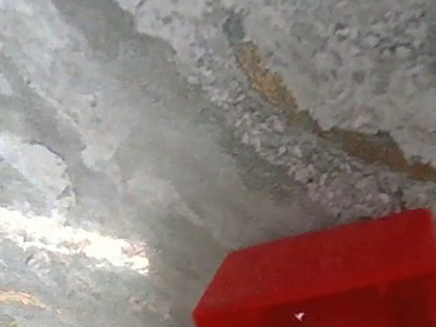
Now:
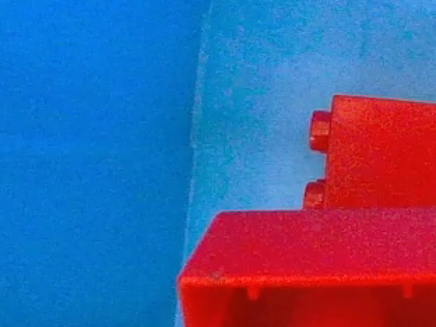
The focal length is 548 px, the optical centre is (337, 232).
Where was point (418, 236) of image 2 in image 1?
moved
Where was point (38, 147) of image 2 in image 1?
out of view
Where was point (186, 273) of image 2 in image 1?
moved
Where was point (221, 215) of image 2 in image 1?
moved
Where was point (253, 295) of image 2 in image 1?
moved
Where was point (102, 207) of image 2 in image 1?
out of view
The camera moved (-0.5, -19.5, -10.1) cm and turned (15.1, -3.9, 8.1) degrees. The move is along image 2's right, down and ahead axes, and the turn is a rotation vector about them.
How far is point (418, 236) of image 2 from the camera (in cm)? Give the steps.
Match in image 1: it moved, so can't triangulate
Estimated depth: about 6.3 cm
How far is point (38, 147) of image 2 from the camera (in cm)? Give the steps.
Match in image 1: out of view, so can't triangulate
Estimated depth: about 8.5 cm
